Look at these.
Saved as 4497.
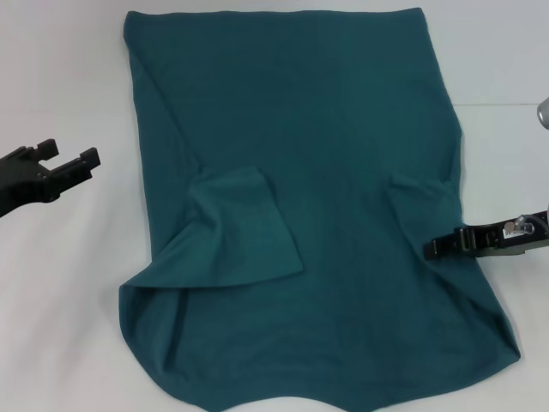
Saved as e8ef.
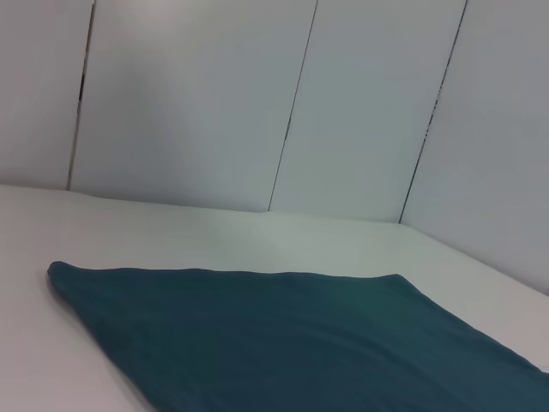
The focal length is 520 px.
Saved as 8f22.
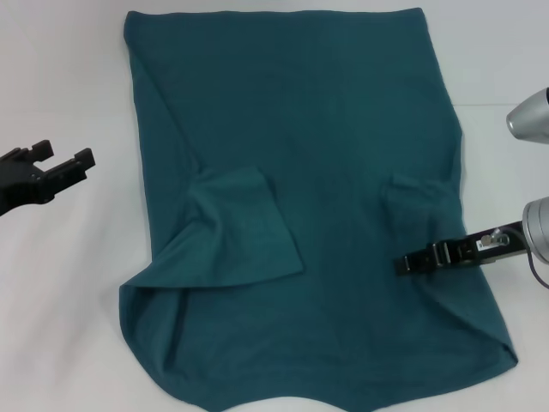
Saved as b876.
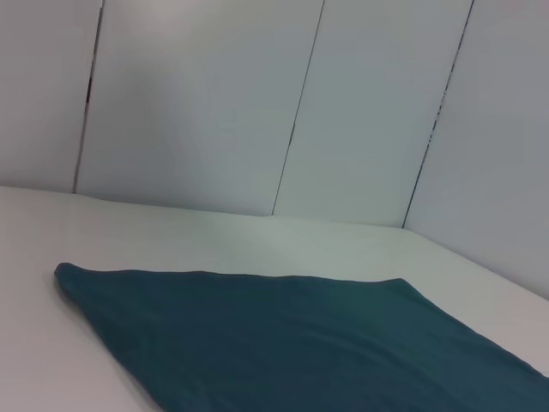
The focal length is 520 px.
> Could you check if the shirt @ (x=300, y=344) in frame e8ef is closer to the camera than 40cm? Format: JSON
{"answer": false}
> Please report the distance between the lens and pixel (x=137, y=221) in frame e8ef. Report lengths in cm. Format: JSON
{"answer_cm": 83.6}
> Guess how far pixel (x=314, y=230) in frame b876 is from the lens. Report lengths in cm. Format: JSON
{"answer_cm": 105.7}
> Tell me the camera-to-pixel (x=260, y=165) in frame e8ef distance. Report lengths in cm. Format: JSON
{"answer_cm": 103.8}
